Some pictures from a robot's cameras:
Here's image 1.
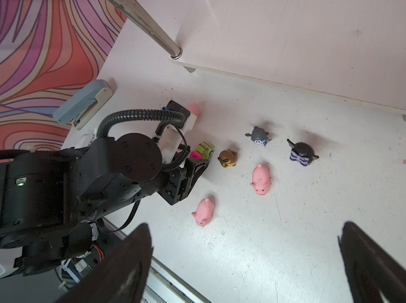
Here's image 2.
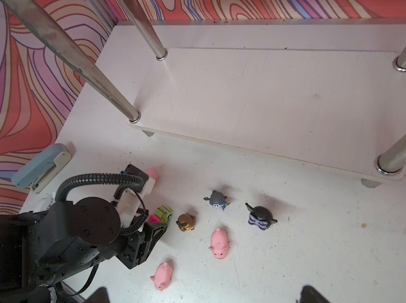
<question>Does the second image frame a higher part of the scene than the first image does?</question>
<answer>Yes.</answer>
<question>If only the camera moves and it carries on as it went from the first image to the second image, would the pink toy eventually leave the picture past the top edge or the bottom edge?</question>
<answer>The bottom edge.</answer>
